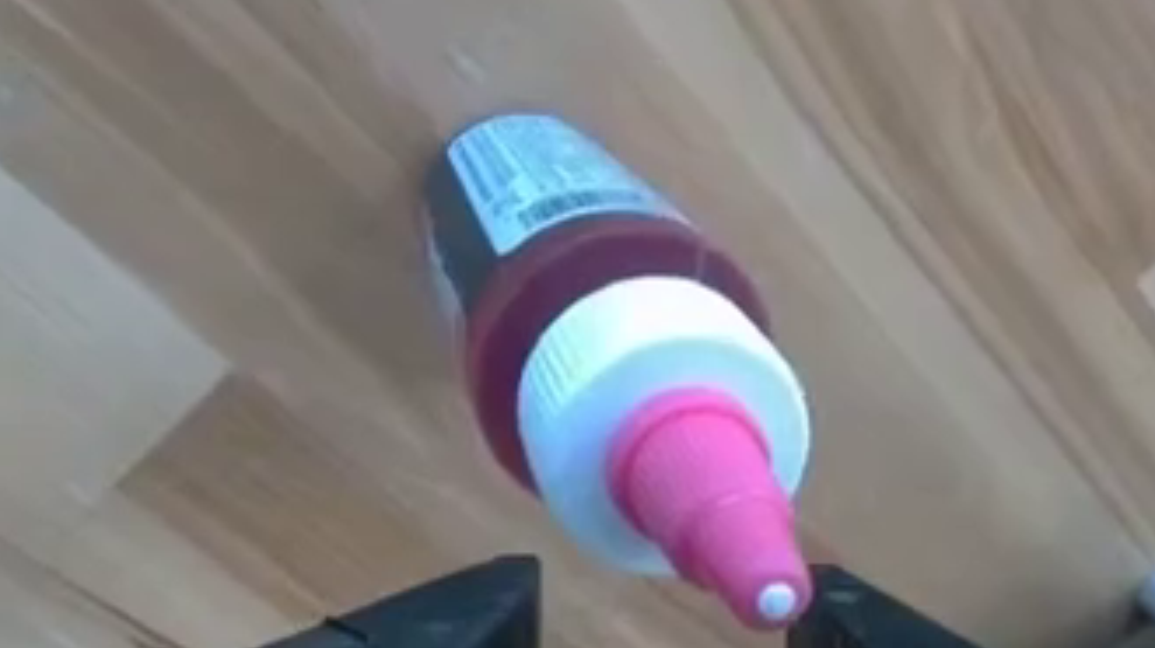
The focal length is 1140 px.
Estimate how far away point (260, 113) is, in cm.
17.8
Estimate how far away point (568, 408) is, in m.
0.104
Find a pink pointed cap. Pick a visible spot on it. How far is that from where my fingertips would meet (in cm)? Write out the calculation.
Where the fingertips would meet: at (682, 602), depth ≈ 10.9 cm
Pink pointed cap: at (694, 485), depth ≈ 9.6 cm
Forward = object depth - fingertip depth = 9.6 - 10.9 = -1.3 cm
Right of the fingertips ≈ 0.0 cm
Down from the fingertips ≈ -1.2 cm
Straight-line distance = sqrt(forward^2 + right^2 + down^2) = sqrt((-1.3)^2 + 0.0^2 + (-1.2)^2) = 1.8 cm
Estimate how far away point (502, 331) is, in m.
0.117
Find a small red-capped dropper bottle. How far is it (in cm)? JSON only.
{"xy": [631, 380], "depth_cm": 10.3}
